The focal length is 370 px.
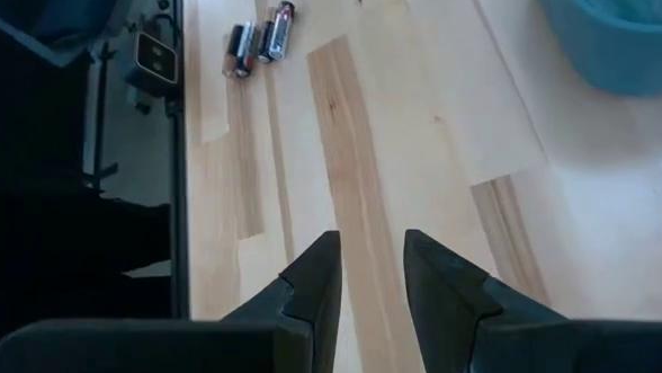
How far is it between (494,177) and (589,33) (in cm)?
8.6

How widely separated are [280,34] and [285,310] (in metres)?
0.296

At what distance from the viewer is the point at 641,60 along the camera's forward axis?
5.76 inches

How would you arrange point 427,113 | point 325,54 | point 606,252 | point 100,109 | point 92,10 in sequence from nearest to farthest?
point 606,252
point 427,113
point 325,54
point 92,10
point 100,109

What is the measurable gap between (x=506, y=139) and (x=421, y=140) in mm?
50

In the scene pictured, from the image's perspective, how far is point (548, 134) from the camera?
0.664ft

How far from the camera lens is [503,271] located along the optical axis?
7.69 inches

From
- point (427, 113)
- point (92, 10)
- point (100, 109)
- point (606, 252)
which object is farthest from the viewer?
point (100, 109)

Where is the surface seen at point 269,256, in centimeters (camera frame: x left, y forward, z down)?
(4.5, 27.0, 5.2)

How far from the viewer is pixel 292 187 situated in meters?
0.277

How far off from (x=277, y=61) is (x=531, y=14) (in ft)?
0.647

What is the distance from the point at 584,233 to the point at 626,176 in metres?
0.035

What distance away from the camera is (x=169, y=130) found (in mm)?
367

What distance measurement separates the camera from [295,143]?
0.287 meters

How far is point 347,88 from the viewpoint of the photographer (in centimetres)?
27.7

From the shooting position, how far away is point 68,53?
153.1cm

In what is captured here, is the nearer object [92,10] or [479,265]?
[479,265]

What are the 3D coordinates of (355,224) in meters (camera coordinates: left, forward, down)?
(-0.016, 0.244, 0.026)

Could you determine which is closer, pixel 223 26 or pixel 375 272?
pixel 375 272

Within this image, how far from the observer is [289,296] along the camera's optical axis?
0.066 metres

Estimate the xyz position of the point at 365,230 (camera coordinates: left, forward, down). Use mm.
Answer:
(-23, 239, 29)

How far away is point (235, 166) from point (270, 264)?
93 mm

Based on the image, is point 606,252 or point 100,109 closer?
point 606,252
